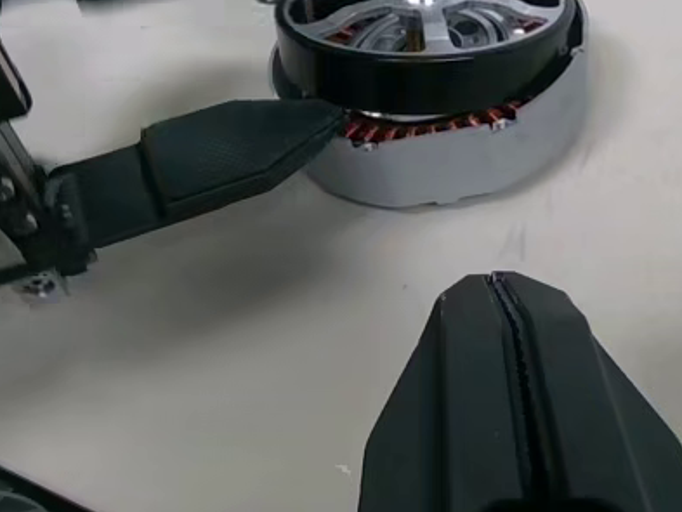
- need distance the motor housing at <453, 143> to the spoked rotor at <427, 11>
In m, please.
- 0.043 meters
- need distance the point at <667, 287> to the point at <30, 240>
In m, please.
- 0.136 meters
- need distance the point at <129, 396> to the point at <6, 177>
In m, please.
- 0.077 meters
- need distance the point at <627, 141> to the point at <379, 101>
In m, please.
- 0.073 meters
